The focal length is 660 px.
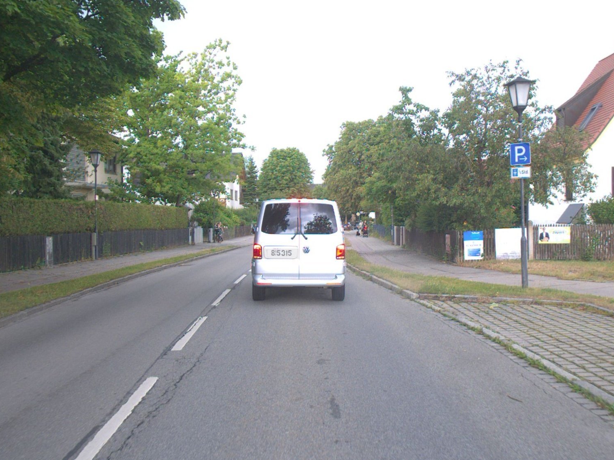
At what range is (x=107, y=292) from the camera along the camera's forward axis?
54.1 ft

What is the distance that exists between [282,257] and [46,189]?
16.5m

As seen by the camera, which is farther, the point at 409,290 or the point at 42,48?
the point at 409,290

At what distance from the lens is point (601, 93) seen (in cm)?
3071

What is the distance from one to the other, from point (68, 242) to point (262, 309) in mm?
14630

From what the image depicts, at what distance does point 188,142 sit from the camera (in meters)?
38.6

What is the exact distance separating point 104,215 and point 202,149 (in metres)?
12.2

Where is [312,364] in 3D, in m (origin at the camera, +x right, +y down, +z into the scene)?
(0.07, 1.42, 7.38)

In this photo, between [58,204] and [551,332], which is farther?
[58,204]

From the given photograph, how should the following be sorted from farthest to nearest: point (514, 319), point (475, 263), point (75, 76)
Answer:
point (475, 263)
point (75, 76)
point (514, 319)

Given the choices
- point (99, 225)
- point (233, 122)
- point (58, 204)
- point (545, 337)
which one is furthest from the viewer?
point (233, 122)

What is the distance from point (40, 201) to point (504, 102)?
17298 mm

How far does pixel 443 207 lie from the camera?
922 inches

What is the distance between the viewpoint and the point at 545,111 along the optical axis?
21186 millimetres

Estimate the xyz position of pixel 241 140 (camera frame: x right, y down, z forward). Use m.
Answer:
(-4.18, -5.47, 42.44)

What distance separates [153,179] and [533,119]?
24.8 meters

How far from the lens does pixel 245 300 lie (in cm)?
1362

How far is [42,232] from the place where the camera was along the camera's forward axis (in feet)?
72.9

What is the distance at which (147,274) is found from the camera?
21.8 metres

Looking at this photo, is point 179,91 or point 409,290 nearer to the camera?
point 409,290

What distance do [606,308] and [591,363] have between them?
399cm

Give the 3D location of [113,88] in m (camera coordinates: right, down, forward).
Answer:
(-4.24, -2.97, 14.60)

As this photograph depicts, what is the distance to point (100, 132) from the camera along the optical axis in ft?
90.8
